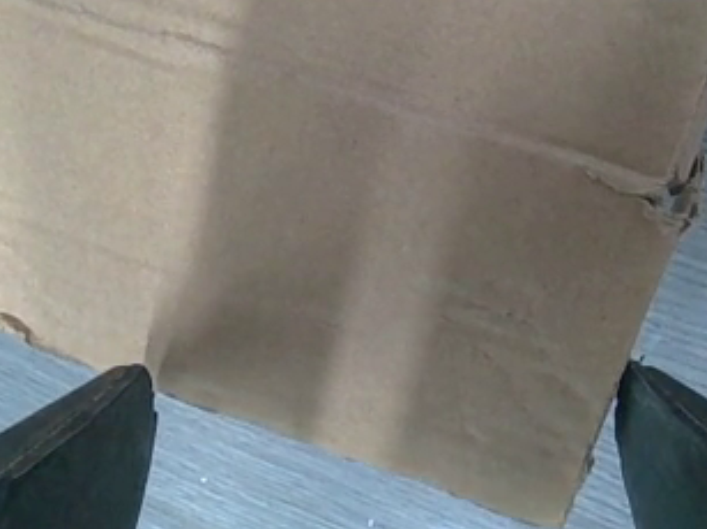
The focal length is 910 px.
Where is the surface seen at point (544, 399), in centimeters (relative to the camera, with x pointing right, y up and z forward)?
(2.8, -2.0, 13.3)

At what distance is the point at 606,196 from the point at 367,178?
0.110 feet

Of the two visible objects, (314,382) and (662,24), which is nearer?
(662,24)

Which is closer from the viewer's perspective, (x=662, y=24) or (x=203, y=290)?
(x=662, y=24)

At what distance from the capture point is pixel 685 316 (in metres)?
0.21

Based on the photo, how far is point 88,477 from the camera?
0.12 meters

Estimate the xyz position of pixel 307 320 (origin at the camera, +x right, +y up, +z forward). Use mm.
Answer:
(-7, -9, 140)

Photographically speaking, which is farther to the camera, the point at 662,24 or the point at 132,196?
the point at 132,196

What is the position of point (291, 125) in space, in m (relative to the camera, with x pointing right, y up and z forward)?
(-0.009, 0.020, 0.131)

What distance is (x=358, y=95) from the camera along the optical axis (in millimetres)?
127

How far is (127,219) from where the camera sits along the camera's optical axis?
0.14m

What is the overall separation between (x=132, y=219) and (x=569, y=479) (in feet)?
0.26

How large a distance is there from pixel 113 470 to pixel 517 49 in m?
0.08

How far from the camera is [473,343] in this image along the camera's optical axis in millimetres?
133

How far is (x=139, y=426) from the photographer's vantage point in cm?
14.3

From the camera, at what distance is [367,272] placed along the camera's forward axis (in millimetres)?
134

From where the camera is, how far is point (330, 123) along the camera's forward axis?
130 mm

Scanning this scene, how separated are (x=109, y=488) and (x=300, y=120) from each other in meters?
0.06

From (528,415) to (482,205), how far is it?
0.03 metres

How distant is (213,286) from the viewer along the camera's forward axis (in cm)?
14.2

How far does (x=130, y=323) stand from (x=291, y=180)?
38mm
